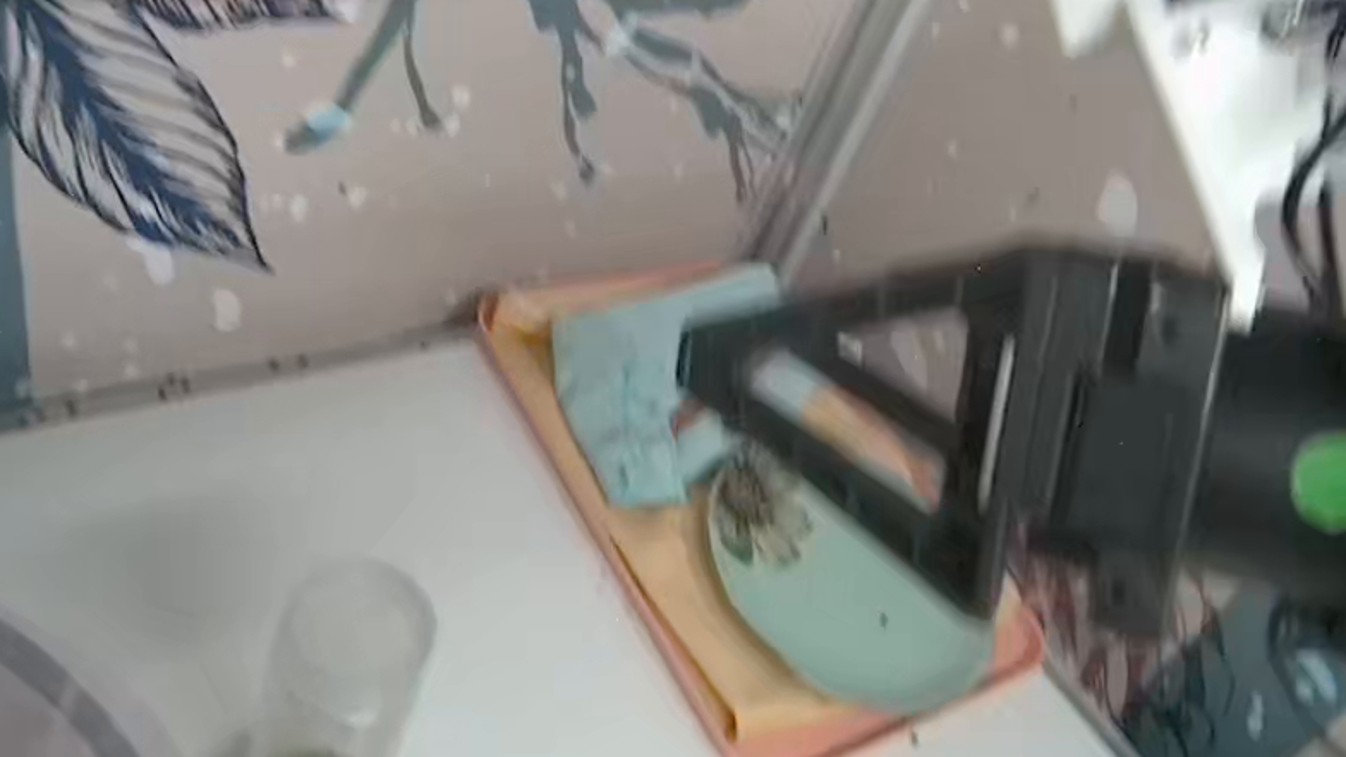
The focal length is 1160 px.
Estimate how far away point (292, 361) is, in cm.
77.3
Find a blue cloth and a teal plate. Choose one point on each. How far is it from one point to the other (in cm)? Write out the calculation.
Blue cloth: at (620, 347), depth ≈ 79.5 cm
Teal plate: at (826, 598), depth ≈ 72.7 cm
Offset in the image plane ≈ 19.6 cm
Depth offset = 79.5 − 72.7 = 6.8 cm
Distance = √(offset in the image plane² + depth offset²) = √(19.6² + 6.8²) = 20.7 cm
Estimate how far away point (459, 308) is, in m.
0.849
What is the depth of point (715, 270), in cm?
96.0
